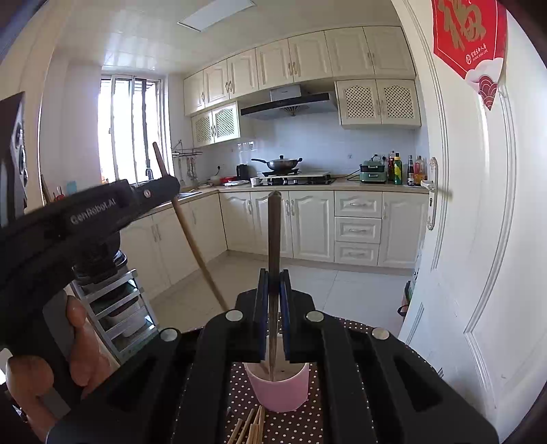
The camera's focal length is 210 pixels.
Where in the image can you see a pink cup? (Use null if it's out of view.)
277,389
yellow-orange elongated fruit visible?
No.
